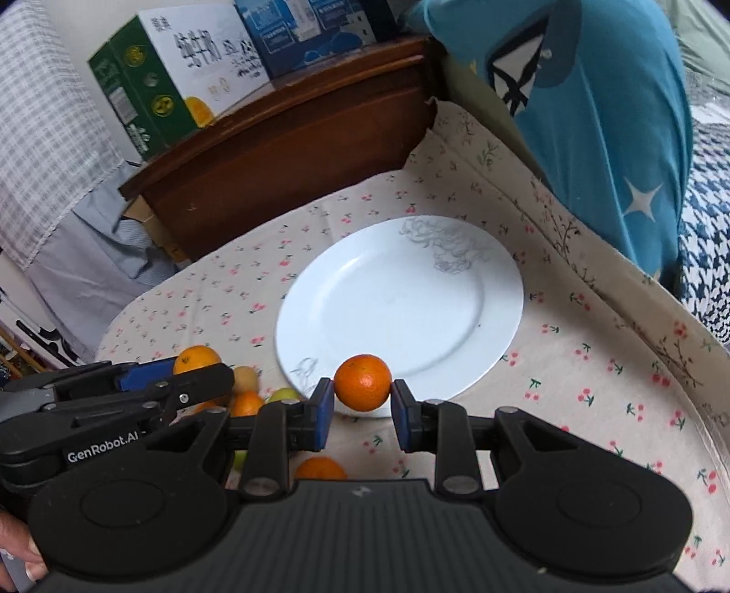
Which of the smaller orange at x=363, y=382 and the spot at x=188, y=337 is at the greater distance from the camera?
spot at x=188, y=337

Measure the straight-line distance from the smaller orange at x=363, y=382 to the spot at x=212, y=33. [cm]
57.6

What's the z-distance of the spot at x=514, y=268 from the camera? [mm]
244

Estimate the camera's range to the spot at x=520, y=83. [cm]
16.7

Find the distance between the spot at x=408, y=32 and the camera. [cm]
39.3

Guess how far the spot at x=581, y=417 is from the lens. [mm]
167

